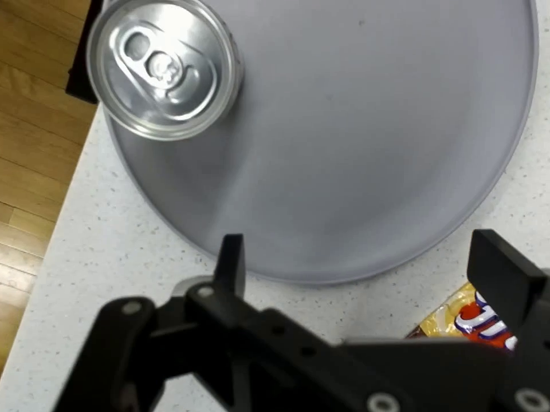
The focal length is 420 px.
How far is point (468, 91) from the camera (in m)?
0.274
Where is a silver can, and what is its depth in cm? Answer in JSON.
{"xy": [165, 72], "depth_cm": 15.6}
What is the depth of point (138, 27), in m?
0.150
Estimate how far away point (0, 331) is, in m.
1.240
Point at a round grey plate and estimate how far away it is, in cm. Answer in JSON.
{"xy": [332, 188], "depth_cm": 28.7}
